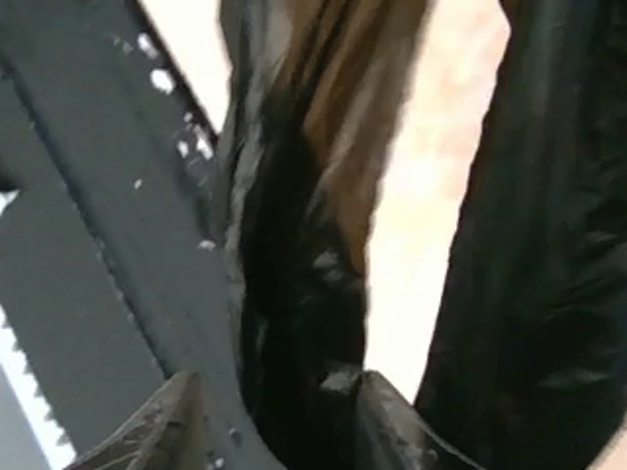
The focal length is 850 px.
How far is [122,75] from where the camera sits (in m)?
0.349

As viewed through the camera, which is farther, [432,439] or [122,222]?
[122,222]

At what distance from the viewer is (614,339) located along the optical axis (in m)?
0.125

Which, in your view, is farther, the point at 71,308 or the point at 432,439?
the point at 71,308

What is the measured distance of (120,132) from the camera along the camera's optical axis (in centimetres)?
34.6

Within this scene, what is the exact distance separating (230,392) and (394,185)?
0.099 meters

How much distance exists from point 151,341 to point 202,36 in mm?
123

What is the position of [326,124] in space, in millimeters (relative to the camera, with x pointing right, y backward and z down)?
(2, -133, -17)

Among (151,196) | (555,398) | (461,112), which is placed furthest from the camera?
(151,196)

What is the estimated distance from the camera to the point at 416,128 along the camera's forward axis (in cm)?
30.5

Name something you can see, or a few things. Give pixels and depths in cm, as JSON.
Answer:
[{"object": "bag", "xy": [588, 145], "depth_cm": 11.8}]

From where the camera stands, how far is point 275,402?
13.8 centimetres

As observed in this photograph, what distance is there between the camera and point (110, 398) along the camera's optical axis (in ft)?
1.090

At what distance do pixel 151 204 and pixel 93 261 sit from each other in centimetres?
3.4

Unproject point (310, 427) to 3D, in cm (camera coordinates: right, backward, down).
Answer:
(-0.1, -14.1, 3.2)

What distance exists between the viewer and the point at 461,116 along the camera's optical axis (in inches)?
11.81

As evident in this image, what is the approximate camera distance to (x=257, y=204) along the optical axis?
0.130 metres

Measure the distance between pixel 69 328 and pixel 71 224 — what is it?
0.042 meters
